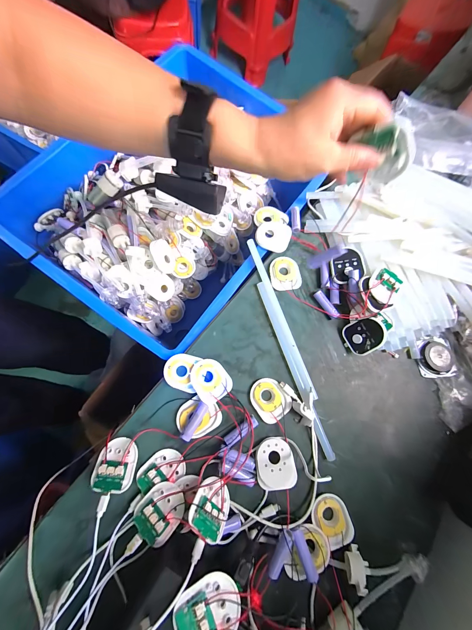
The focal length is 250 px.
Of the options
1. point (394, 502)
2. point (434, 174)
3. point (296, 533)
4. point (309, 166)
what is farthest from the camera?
point (434, 174)

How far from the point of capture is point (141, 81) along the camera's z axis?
19.8 centimetres

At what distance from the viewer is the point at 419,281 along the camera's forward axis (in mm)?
389

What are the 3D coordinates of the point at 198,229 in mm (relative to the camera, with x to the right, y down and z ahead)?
(-75, -169, 499)

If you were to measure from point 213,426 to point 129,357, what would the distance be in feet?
1.146

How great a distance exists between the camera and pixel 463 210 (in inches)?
16.39

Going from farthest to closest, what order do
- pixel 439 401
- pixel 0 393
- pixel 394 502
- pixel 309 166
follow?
pixel 0 393, pixel 439 401, pixel 394 502, pixel 309 166

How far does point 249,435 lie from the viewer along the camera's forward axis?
0.337m

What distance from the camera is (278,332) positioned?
1.259 feet

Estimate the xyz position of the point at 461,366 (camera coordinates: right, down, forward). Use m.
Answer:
(0.351, 0.081, 0.390)

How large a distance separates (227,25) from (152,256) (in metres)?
1.693

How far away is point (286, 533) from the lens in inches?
11.46

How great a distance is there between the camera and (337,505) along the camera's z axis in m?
0.326

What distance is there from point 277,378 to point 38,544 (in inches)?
13.60

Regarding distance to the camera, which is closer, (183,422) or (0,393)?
(183,422)

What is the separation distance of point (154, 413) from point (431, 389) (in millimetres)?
409

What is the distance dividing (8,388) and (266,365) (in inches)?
26.68

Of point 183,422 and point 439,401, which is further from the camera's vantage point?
point 439,401

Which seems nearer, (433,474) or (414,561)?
(414,561)

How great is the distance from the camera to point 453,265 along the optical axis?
1.286 ft

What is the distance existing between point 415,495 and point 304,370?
218mm

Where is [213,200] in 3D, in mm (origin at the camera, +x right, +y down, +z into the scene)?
(-23, -118, 258)

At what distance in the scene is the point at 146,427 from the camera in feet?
1.098
